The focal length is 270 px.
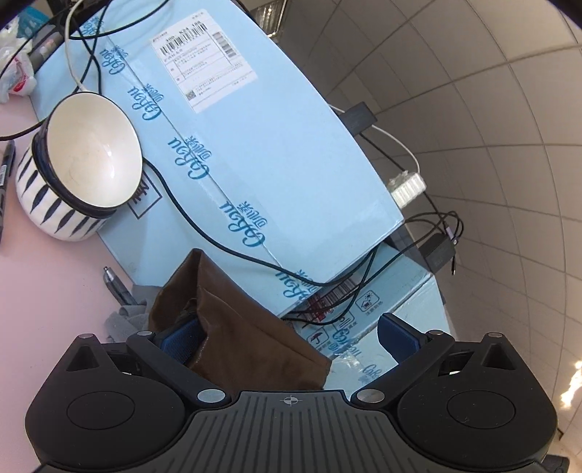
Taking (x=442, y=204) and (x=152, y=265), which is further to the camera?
(x=442, y=204)

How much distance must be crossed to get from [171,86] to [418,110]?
2.511 meters

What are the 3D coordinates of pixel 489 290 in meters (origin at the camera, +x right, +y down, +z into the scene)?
(2.567, 0.527, 2.832)

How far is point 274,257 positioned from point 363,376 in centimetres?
20.4

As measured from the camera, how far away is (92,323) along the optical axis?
0.157m

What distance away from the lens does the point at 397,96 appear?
217.5 centimetres

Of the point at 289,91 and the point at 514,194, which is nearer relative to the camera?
the point at 289,91

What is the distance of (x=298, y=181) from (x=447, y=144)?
2442mm

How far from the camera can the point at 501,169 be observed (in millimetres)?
1607

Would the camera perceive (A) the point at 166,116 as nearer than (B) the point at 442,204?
Yes

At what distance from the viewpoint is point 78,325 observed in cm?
14.1

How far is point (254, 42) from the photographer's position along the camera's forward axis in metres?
0.218

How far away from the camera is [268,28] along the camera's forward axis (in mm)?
2620

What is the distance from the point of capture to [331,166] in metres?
0.249

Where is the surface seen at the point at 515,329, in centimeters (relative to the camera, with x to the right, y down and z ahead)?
(295.3, 104.1, 255.5)

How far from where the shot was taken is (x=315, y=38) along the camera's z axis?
240.6cm

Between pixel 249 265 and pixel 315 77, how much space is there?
3740 mm

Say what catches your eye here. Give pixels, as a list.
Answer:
- brown garment (236,327)
- pink table (54,284)
